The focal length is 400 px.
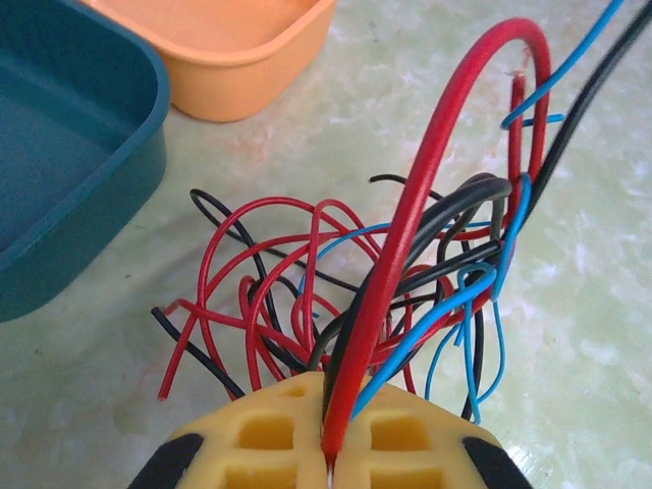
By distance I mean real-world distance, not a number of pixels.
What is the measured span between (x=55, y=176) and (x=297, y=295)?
155mm

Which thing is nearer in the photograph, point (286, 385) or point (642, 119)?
point (286, 385)

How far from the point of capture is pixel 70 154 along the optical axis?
235 mm

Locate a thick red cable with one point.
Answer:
[417,189]

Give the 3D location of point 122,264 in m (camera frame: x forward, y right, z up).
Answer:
(0.218, -0.111, -0.011)

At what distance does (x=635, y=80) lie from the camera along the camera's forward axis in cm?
37.4

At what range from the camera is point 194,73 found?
21.7 cm

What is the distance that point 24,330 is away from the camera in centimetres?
19.5

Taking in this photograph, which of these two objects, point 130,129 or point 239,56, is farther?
point 130,129

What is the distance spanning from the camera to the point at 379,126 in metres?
0.293

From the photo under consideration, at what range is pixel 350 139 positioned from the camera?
0.931 feet

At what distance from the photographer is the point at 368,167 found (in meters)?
0.276

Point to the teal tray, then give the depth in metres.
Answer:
(153, 112), 0.184 metres

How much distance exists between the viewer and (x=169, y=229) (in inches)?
9.11

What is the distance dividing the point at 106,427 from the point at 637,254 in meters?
0.350

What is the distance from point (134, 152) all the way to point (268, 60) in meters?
0.095

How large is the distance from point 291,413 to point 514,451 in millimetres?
195

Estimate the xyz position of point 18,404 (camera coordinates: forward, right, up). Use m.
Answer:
(0.182, -0.141, -0.074)

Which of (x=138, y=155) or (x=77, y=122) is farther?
(x=77, y=122)
